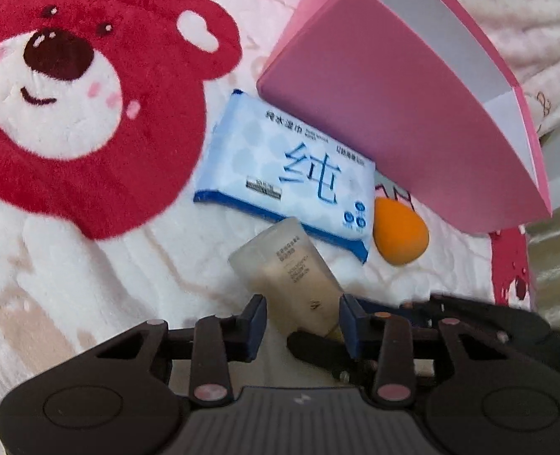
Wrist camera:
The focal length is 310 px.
1. what is distance between the orange sponge at x=400, y=236 and the pink box at x=401, y=108
Answer in inches. Leave out the unit.
3.4
2. The point at x=401, y=30 to the point at x=280, y=46, how far in inches? Leave out the unit.
3.5
3. Does the camera see the orange sponge at x=400, y=236 from a shorter distance than the point at x=488, y=24? (Y/N)
Y
4. Camera-to-pink box at x=401, y=108 range in inches? Leave out the unit.
7.0
5. Estimate the distance between the camera and the point at x=500, y=83. Answer in inches. Leave out the unit.
11.9
6. Is the point at x=64, y=113 in excess of 12 inches from the lens? (Y/N)
N
7. How much distance separates the camera from the point at x=401, y=30 in inches? Leave out the unit.
5.0
8. Tell me the distance from the viewpoint to the point at x=122, y=109. Answer in inches. Leave out the unit.
6.0
